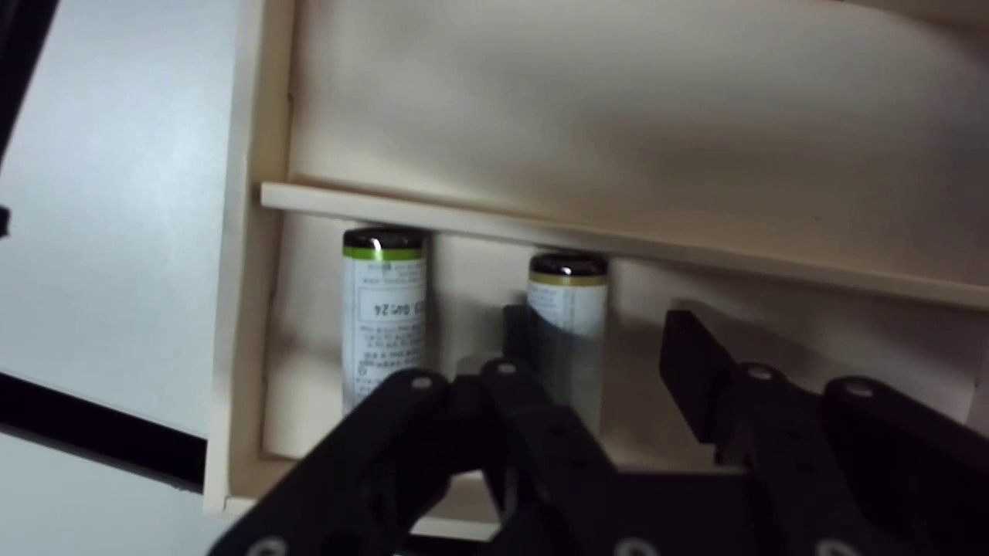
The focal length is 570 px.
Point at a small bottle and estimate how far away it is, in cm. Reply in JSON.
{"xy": [382, 334], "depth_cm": 16.1}
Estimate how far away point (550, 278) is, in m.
0.16
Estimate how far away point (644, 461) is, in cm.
20.0
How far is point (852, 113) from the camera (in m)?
0.18
